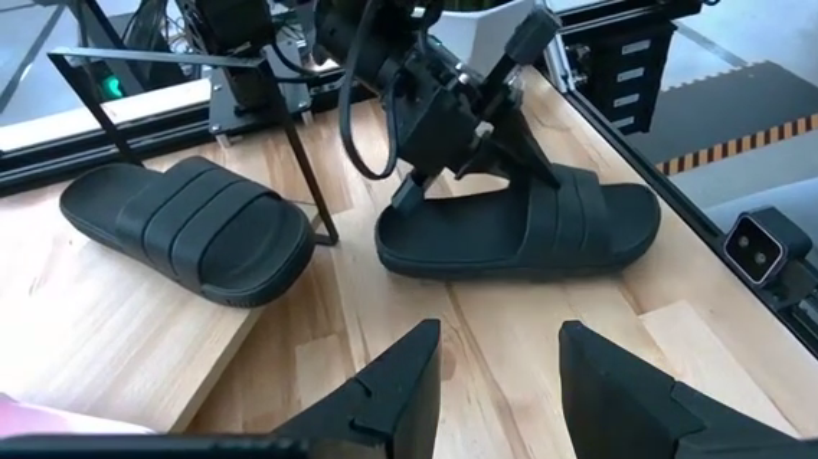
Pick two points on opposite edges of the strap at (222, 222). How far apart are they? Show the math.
Real size ≈ 9.2 cm
Endpoints: (176, 273), (257, 184)
Apparent size = √((257 - 176)² + (273 - 184)²) = 120 px
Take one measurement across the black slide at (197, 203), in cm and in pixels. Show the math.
Real size ≈ 9.7 cm
Endpoints: (162, 272), (217, 166)
Apparent size = √((217 - 162)² + (272 - 166)²) = 119 px
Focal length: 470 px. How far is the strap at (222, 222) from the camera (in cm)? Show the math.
Depth = focal length × real size / apparent size = 470 × 9.2 / 120 = 36.0 cm
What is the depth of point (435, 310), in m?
0.40
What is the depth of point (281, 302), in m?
0.42
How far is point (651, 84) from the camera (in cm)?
76.0
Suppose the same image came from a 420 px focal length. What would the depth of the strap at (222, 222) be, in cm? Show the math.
Depth = focal length × real size / apparent size = 420 × 9.2 / 120 = 32.2 cm
